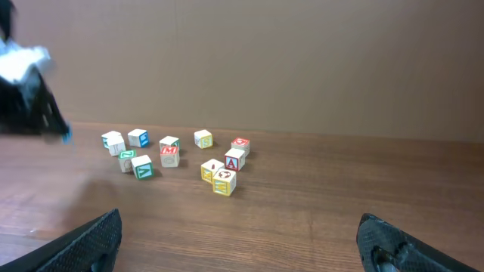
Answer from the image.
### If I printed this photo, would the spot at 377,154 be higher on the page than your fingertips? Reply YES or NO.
YES

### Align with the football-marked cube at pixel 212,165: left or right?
left

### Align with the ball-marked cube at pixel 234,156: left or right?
left

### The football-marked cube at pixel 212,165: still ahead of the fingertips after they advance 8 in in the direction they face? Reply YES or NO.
YES

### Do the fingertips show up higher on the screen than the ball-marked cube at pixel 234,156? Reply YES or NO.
NO

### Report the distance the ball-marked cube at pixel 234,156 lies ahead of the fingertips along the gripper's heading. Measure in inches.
13.0 in

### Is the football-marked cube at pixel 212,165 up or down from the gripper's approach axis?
down

